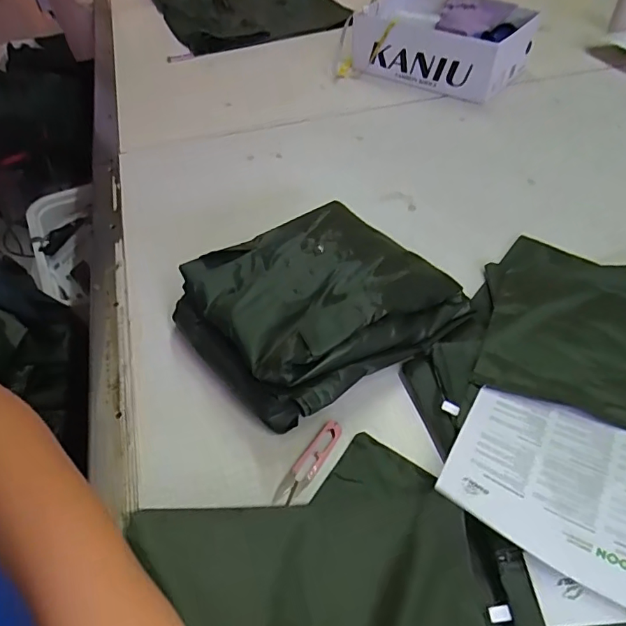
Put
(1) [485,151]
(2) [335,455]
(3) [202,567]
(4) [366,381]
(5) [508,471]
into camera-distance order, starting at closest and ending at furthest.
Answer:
(3) [202,567] < (5) [508,471] < (2) [335,455] < (4) [366,381] < (1) [485,151]

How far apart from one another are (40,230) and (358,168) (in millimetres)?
1130

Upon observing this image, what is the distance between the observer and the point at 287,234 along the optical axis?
64.0cm

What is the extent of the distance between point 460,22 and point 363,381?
1097 millimetres

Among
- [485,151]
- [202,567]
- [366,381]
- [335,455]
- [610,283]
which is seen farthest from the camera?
[485,151]

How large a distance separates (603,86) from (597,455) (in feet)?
3.184

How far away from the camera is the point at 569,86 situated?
1077 mm

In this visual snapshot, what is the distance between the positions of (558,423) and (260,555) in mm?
334

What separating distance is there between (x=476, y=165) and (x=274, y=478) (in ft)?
2.184

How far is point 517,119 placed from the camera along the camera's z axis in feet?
3.208

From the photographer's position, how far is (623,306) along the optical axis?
1.990 ft

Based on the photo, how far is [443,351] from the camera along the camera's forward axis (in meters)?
0.568

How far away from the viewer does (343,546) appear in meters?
0.353

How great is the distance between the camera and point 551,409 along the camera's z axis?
510 millimetres

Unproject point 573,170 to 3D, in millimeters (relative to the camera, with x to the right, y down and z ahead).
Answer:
(477, -261, 891)

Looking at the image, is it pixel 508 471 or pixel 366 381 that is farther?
pixel 366 381

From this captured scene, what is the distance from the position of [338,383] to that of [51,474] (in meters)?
0.279

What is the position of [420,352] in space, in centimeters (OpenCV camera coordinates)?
(12.5, 4.6, 56.7)

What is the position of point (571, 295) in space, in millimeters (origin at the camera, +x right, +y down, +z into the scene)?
(332, -22, 627)

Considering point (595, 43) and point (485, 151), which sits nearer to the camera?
point (485, 151)

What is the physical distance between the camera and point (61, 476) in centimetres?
29.0

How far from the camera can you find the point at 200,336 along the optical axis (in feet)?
1.887

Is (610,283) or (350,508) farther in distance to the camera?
(610,283)
